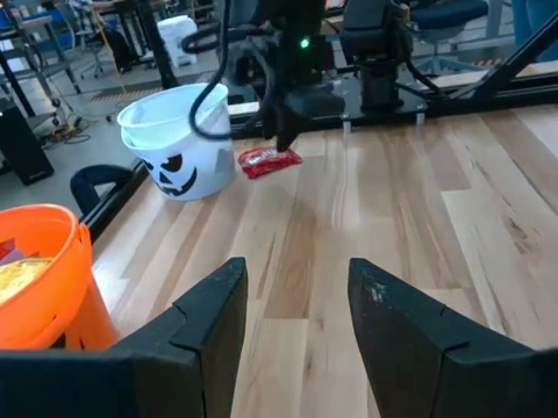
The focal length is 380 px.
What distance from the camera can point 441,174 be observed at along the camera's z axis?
0.44 meters

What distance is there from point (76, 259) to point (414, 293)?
24.0cm

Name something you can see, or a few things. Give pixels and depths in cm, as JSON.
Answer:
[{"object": "dark frame rail", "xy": [109, 193], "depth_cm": 51.9}]

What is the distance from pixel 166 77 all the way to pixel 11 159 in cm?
208.3

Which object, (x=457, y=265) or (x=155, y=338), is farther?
(x=457, y=265)

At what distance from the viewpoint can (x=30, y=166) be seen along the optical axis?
2.92 metres

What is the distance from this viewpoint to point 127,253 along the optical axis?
42.6cm

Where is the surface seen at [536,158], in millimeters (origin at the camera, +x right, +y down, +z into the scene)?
(295, -58, 437)

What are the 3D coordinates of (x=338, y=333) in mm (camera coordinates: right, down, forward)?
(46, 96, 289)

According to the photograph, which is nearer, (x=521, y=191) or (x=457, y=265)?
(x=457, y=265)

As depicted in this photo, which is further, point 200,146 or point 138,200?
point 138,200

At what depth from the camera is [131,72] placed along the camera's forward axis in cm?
530.8

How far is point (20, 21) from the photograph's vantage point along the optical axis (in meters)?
4.05

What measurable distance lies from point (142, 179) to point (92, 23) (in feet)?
18.21

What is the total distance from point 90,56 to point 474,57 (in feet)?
16.33

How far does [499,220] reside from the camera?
1.194ft

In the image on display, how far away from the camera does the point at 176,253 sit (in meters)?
0.41

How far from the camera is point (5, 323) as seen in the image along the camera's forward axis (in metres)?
0.21
